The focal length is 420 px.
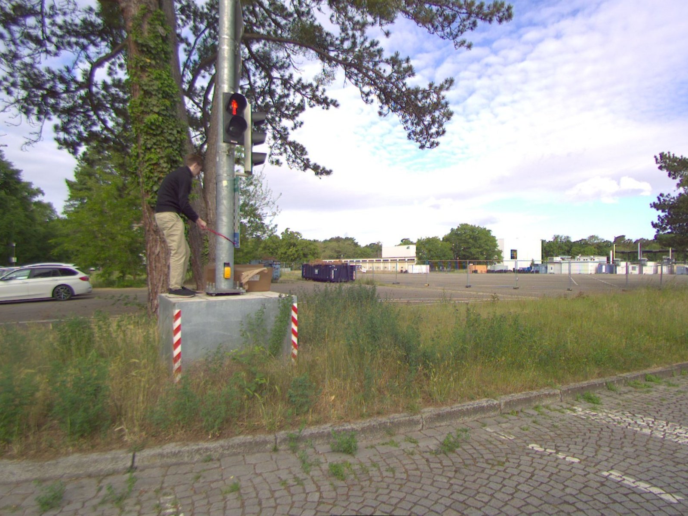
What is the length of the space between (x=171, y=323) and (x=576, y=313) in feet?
31.1

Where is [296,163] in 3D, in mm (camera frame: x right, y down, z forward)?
(-1676, -3269, 15451)

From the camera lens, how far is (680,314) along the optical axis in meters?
9.20

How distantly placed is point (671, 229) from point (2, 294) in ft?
132

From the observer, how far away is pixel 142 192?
25.5ft

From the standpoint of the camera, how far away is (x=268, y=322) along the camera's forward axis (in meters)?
5.06

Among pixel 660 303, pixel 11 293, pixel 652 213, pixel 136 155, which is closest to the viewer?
pixel 136 155

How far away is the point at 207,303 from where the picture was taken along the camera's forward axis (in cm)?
474

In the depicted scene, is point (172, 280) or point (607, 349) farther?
point (607, 349)

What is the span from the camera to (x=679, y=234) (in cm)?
2956

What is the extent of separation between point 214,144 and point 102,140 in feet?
32.9

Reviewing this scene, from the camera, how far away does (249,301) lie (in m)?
4.99

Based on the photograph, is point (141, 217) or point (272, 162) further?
point (272, 162)

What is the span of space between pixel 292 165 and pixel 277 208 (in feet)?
58.9

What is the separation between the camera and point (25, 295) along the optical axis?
58.5ft

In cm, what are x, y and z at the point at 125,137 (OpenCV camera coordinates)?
(-393, -209, 793)

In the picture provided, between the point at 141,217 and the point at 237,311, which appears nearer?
the point at 237,311

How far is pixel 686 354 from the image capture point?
6966 millimetres

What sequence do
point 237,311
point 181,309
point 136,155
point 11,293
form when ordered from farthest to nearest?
point 11,293 → point 136,155 → point 237,311 → point 181,309

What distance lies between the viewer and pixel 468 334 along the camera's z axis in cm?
594

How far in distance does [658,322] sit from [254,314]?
8.02 metres

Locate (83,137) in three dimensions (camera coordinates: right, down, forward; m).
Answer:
(-7.71, -3.43, 13.11)

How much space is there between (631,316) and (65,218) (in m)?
31.3
